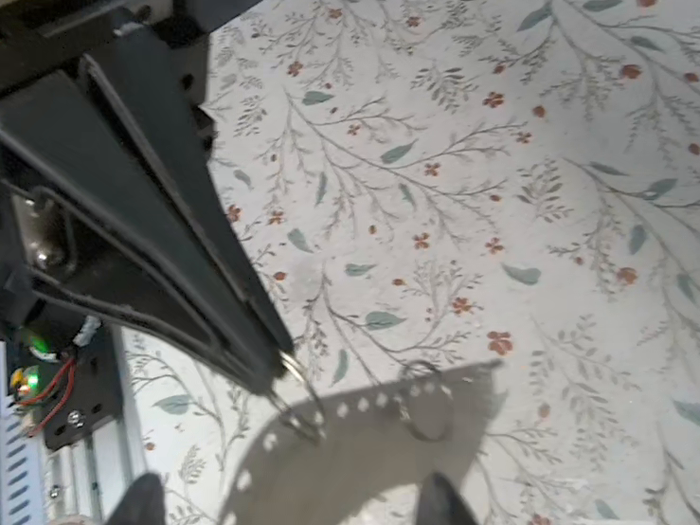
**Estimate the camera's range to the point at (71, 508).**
505 mm

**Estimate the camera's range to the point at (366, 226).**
529 mm

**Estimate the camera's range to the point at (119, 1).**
157 mm

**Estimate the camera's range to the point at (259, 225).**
563 mm

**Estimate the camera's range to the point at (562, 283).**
460 mm

